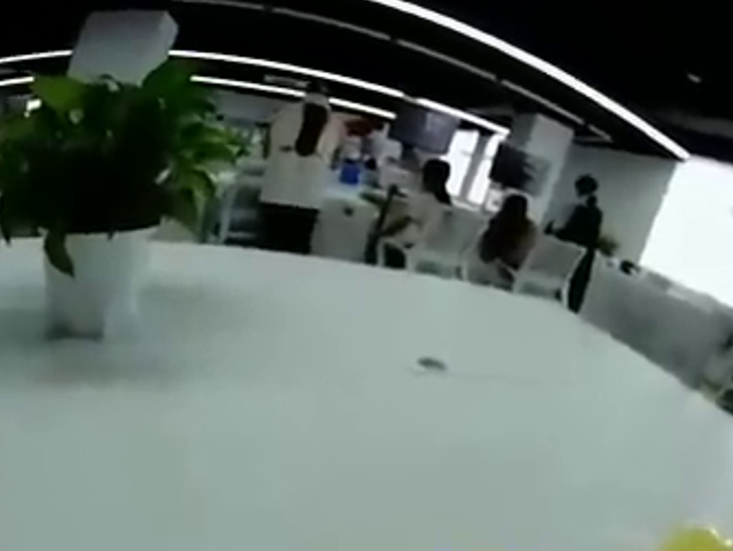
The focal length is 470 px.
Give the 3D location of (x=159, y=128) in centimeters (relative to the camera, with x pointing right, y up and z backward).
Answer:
(-23.8, 17.4, -46.7)

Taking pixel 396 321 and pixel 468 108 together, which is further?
pixel 468 108

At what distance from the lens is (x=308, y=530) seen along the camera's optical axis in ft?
0.932

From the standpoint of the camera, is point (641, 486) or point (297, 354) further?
point (297, 354)

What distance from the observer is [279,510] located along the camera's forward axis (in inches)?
11.74

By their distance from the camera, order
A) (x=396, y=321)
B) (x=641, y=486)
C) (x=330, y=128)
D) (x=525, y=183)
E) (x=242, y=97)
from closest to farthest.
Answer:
(x=641, y=486), (x=396, y=321), (x=330, y=128), (x=525, y=183), (x=242, y=97)

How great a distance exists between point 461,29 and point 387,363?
3.772 metres

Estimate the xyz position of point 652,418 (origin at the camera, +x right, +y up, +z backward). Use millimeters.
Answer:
(454, -216, -612)

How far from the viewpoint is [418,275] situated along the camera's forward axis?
3.807ft

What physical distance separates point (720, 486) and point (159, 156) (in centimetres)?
80.6

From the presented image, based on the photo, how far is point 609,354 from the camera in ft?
2.989

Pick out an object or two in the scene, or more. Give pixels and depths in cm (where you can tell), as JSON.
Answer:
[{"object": "potted green plant", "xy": [93, 187]}, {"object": "white table", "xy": [209, 464], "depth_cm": 33.1}]

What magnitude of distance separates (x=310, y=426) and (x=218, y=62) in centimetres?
615.4

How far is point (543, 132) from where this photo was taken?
547.0 cm

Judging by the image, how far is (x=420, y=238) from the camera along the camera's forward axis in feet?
8.952

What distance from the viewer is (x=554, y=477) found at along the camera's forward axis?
0.399m

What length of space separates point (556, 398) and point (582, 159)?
5.959 m

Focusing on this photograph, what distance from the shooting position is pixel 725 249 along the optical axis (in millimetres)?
3653
